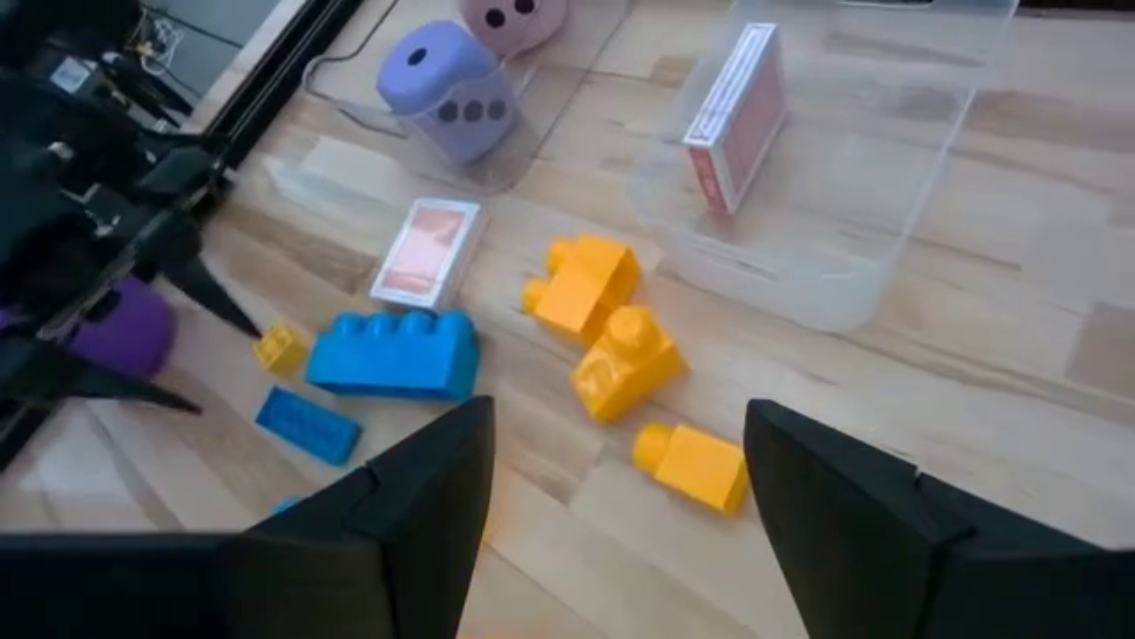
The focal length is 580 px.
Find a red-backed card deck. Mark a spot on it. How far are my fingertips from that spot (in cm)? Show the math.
Where the fingertips would meet: pixel (624, 419), depth ≈ 10.9 cm
Red-backed card deck: pixel (731, 114), depth ≈ 32.1 cm
Ahead = object depth - fingertip depth = 32.1 - 10.9 = 21.2 cm
Right of the fingertips ≈ 8.1 cm
Down from the fingertips ≈ -13.4 cm
Total distance = √(ahead² + right² + down²) = √(21.2² + 8.1² + (-13.4)²) = 26.4 cm
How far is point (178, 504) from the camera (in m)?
0.461
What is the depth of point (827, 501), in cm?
7.8
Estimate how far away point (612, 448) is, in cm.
34.1
